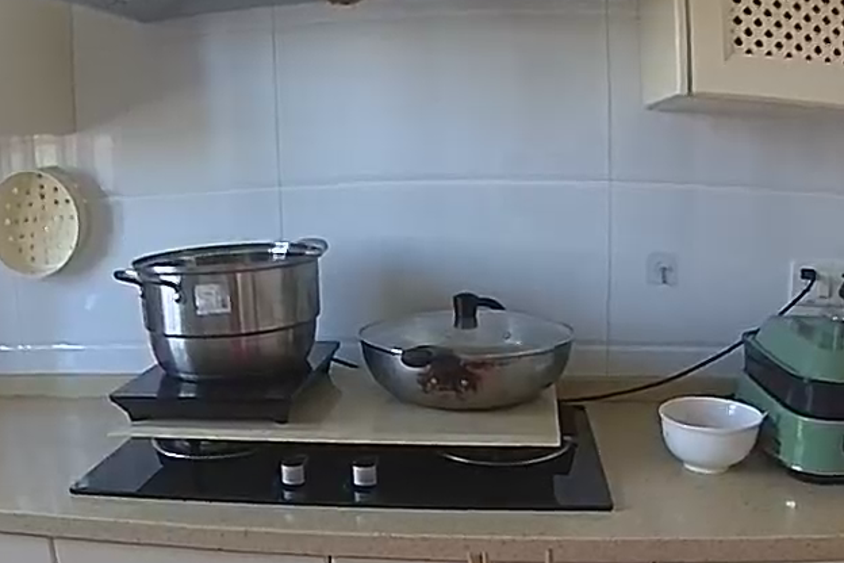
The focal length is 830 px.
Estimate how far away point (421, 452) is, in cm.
122.8
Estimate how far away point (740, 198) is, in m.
1.349
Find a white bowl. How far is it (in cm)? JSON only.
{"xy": [710, 433], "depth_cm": 107.8}
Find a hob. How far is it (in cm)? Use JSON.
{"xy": [341, 470], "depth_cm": 117.2}
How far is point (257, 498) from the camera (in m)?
1.098
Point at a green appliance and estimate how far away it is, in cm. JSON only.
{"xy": [835, 399], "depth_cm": 100.4}
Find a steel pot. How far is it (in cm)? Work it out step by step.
Position in the image: (227, 305)
Edge pixels: (143, 318), (319, 314)
Span in the image = √((319 − 143)² + (318 − 314)²) = 176 px
True span ≈ 26.1 cm
Distance from the camera = focal length × true span / span in the image = 830 × 26.1 / 176 = 123.1 cm
